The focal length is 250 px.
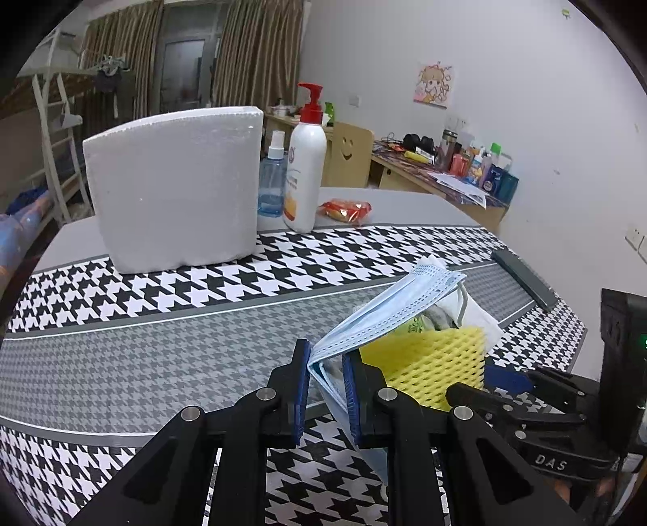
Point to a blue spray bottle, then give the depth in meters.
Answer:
(272,178), 0.327 meters

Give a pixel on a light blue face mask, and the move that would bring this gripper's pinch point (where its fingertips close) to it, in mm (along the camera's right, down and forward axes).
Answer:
[388, 304], offset (33, -23, -6)

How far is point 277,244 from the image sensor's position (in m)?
0.307

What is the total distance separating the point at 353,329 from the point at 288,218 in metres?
0.250

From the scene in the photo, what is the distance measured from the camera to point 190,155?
0.169m

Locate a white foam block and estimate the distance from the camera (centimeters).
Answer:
(174, 186), 18.2 centimeters

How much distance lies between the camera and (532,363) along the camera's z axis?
214 millimetres

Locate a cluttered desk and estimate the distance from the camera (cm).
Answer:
(399, 164), 89.2 cm

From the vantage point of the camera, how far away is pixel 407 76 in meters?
1.228

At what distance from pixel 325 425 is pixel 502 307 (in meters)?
0.294

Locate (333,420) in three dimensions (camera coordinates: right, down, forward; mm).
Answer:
(5, 97, 155)

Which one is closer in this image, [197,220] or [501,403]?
[501,403]

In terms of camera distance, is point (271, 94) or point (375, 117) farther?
point (271, 94)

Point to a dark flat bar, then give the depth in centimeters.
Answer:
(522, 279), 34.1 centimeters

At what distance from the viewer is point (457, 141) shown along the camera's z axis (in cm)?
102.5

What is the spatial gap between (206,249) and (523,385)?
1.059 ft

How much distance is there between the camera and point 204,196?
199mm

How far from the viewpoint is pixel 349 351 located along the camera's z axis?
0.105 metres

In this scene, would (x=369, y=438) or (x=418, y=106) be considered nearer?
(x=369, y=438)

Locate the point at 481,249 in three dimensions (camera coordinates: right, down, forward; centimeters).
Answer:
(30.5, -6.3, 41.8)

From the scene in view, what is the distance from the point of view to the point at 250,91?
2601mm

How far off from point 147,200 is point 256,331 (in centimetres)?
16.0

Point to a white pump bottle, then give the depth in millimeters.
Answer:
[304, 170], 278 millimeters
